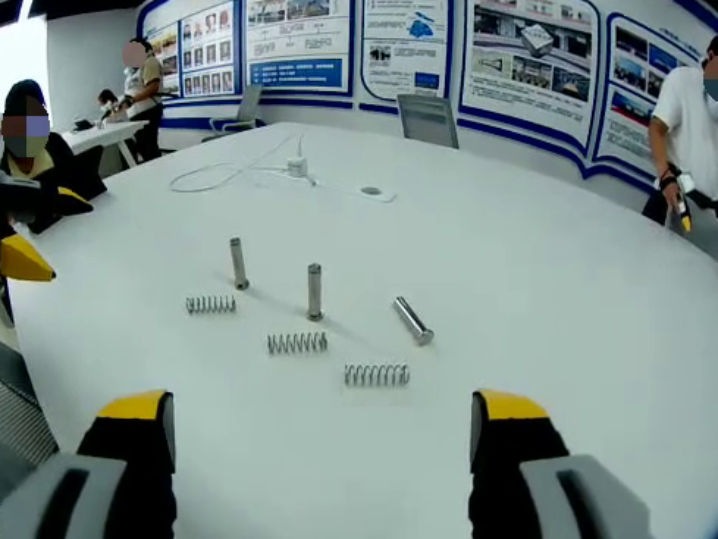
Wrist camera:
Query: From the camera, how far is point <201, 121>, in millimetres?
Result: That's 3039 millimetres.
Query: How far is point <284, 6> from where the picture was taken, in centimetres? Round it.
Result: About 190 centimetres from the camera.
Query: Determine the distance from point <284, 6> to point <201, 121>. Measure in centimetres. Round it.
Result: 178 centimetres
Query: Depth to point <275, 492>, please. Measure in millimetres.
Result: 156 millimetres, roughly.
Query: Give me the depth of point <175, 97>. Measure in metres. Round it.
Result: About 3.02 metres.
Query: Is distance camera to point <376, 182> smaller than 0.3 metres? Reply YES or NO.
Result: NO.
